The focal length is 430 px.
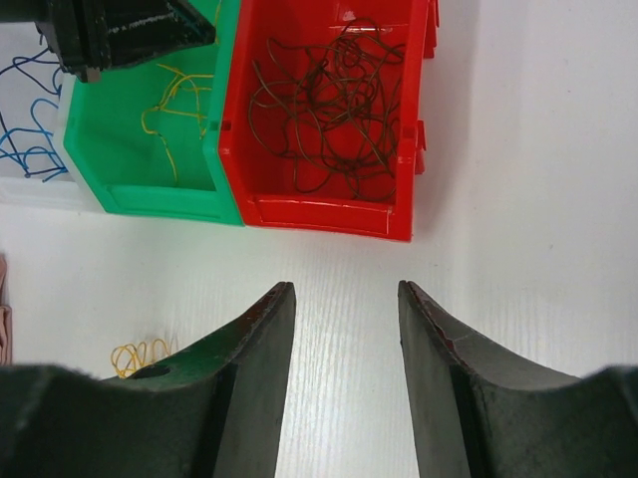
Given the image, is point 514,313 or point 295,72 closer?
point 514,313

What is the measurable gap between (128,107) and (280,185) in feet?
0.45

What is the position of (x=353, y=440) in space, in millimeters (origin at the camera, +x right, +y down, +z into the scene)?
(25, 143, 303)

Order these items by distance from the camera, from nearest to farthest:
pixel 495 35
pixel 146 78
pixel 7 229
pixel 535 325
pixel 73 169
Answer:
pixel 535 325 → pixel 495 35 → pixel 73 169 → pixel 146 78 → pixel 7 229

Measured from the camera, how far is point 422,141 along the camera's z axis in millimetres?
258

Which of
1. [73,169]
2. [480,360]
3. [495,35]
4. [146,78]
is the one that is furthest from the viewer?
[146,78]

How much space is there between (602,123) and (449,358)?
0.909 feet

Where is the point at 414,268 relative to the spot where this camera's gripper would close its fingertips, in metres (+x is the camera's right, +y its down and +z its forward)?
(0.059, 0.004, 0.155)

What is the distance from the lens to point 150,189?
12.77 inches

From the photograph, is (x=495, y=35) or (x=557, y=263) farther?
(x=495, y=35)

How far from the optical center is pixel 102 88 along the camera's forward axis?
32.4cm

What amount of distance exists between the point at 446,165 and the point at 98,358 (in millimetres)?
326

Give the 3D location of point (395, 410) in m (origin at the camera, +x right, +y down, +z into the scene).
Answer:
(0.054, 0.120, 0.296)

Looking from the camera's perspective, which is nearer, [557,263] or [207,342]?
[207,342]

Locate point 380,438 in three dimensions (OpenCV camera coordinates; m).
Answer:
(0.043, 0.140, 0.297)

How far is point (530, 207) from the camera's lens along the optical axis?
11.19 inches

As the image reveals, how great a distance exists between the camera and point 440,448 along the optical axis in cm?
7.6

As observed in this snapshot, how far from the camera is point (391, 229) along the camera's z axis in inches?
10.83

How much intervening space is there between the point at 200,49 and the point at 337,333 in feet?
0.87

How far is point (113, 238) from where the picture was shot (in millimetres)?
386

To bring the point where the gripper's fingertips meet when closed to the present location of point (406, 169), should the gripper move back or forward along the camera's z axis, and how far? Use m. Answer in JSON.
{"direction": "forward", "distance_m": 0.091}

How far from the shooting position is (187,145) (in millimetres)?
368

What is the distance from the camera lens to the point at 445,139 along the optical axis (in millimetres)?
307

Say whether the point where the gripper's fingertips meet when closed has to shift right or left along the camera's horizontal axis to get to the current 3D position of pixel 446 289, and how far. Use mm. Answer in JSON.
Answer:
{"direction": "right", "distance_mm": 80}

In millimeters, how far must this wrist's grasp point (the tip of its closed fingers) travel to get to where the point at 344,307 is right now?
170

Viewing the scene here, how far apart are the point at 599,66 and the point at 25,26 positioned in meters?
0.46

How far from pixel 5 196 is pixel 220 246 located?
19.3cm
